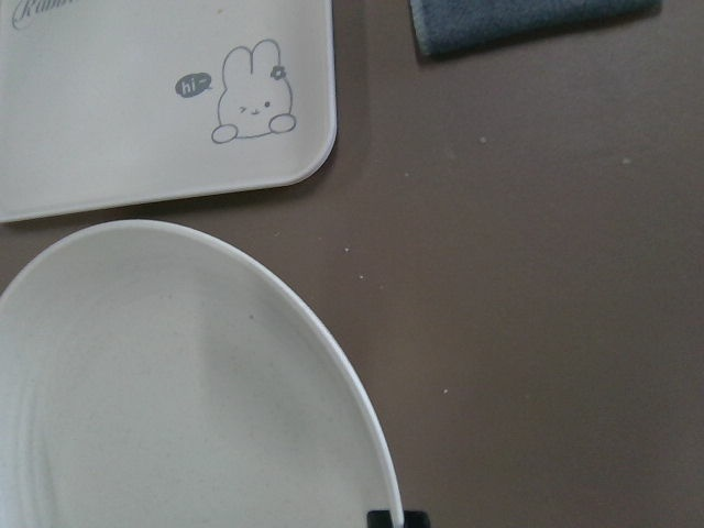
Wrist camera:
- Given point (x=519, y=365) and point (x=265, y=503), return the one closer to the camera. Answer in JSON.
- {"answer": "point (x=265, y=503)"}
- Straight-line distance, point (x=57, y=239) to point (x=386, y=72) (metres)? Roughly is fine. Answer in JSON.
- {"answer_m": 0.26}
- Is point (x=386, y=72) nearer to the point the photo was taken from than point (x=57, y=239)? Answer in JSON.
- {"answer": true}
- How far away does point (x=295, y=481) sit from the point where this was shot (metres)? Roughly is fine. Answer in JSON.
- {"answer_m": 0.18}
- What's the depth to point (x=107, y=230) (metres)? Roughly is fine. Answer in JSON.
- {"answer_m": 0.18}
- how far point (x=295, y=481) from point (x=178, y=469)
(in metres) Roughly is fine. Answer in JSON.
- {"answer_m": 0.05}
- Next, the distance between point (x=519, y=365) and point (x=265, y=503). (in metres) Roughly is fine. Answer in JSON.
- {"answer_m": 0.14}
- From this vantage point, how far off is point (x=178, y=469) (metres)? Roughly is fine. Answer in JSON.
- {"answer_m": 0.19}
